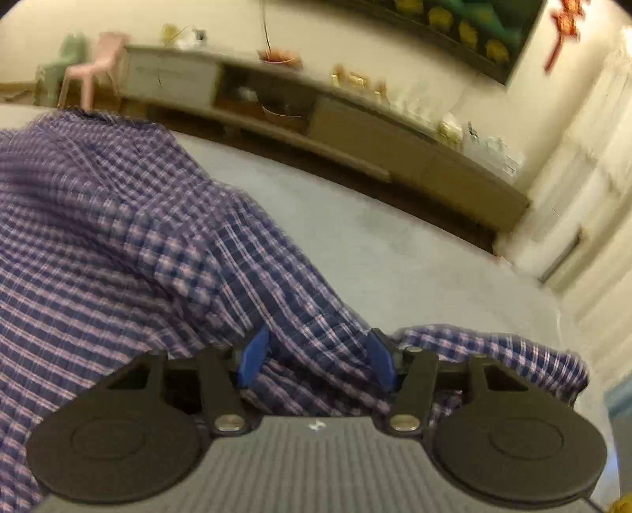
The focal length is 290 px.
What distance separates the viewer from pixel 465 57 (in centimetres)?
101.7

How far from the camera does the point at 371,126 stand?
112.4cm

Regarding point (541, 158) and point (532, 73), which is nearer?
point (532, 73)

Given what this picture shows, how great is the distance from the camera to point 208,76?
1.073 meters

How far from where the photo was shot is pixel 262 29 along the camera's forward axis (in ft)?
3.749

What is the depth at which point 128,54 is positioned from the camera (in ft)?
3.204

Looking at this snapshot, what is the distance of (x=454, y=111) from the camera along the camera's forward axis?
4.208 ft

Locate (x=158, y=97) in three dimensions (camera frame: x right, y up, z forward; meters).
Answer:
(-0.777, 0.869, 1.134)

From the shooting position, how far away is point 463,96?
1215 millimetres

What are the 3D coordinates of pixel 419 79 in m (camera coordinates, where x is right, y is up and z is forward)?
(0.535, 0.987, 1.213)

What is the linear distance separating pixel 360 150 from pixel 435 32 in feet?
2.435

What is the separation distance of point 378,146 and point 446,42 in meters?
0.683

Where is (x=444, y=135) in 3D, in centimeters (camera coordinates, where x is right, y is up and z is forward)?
(65.3, 68.8, 127.9)

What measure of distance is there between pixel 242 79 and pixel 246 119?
26.4cm

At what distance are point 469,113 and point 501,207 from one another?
0.541 m

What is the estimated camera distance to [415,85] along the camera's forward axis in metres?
1.242

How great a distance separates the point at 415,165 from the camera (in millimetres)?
1196

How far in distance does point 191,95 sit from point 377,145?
900mm

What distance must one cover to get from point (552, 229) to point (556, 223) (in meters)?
0.040
